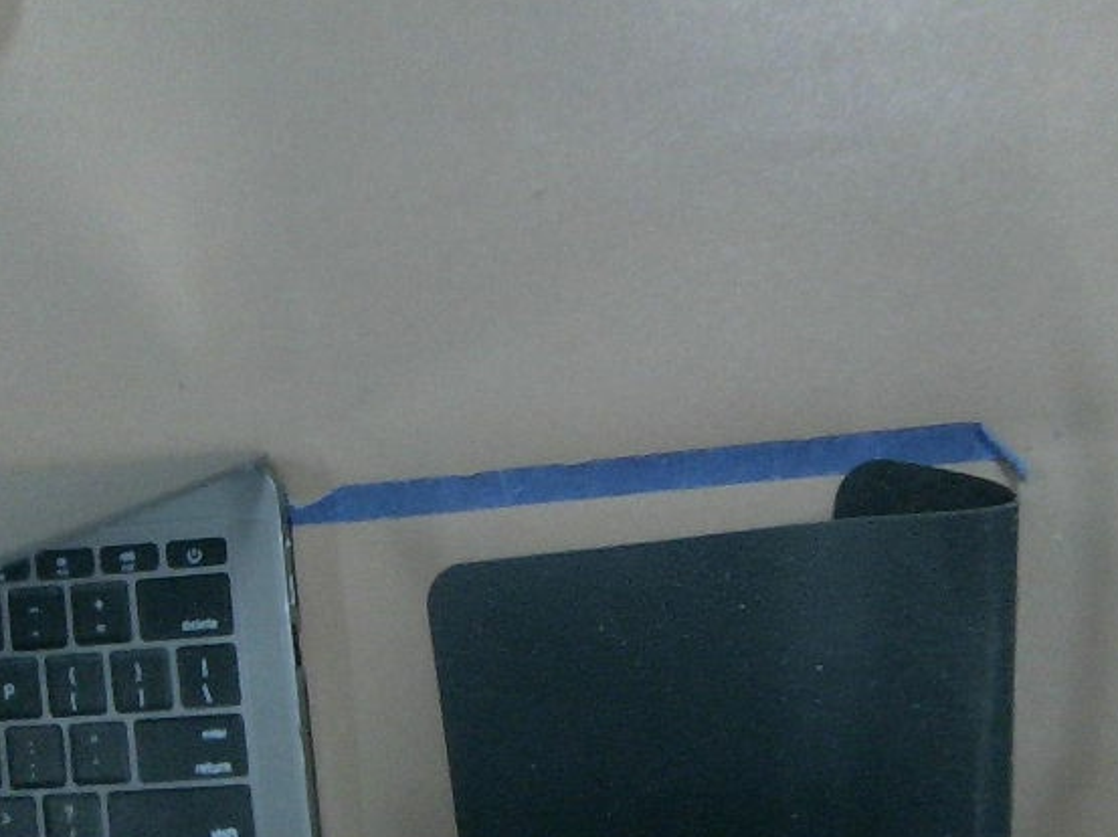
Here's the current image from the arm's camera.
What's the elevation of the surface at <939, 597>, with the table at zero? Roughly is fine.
Around 2 cm
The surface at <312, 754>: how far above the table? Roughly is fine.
Around 0 cm
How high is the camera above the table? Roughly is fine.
Around 24 cm
